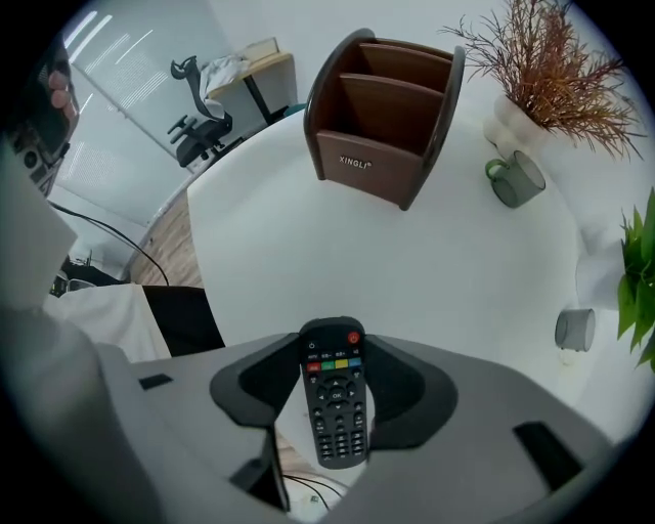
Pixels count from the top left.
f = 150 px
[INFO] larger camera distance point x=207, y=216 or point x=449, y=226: point x=207, y=216
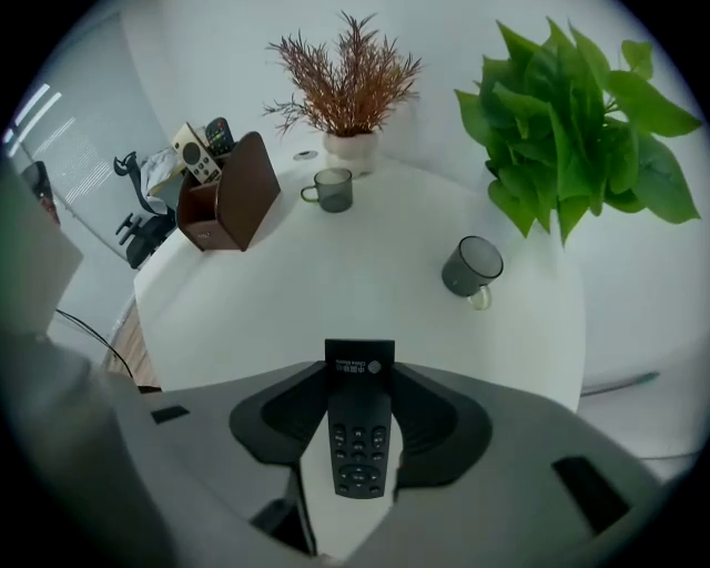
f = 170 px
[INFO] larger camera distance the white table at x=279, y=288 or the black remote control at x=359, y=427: the white table
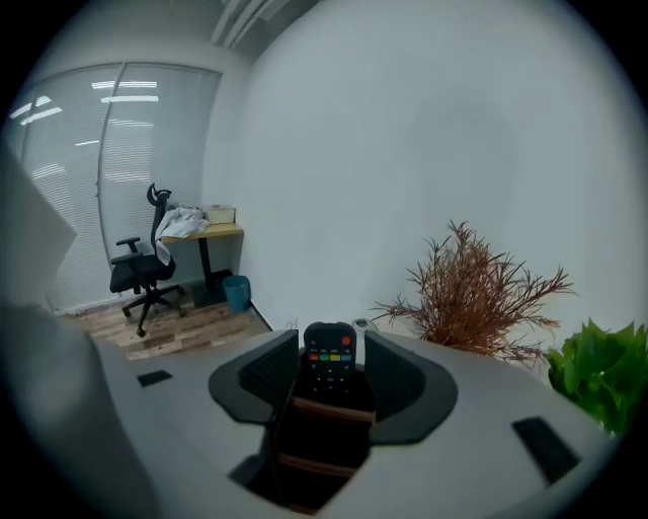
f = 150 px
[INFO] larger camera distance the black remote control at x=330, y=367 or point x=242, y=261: point x=242, y=261
